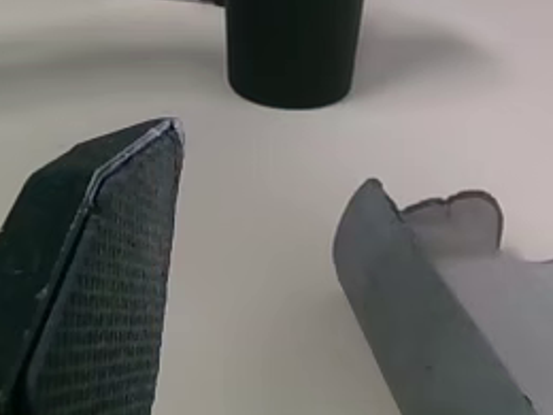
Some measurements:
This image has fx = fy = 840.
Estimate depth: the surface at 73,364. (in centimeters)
approximately 7.0cm

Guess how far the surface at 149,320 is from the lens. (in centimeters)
approximately 9.1cm

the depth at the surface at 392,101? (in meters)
approximately 0.397m

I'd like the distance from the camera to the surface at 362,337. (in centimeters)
approximately 24.7cm

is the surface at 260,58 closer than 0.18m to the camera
no

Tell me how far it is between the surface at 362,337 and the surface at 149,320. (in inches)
approximately 6.4in

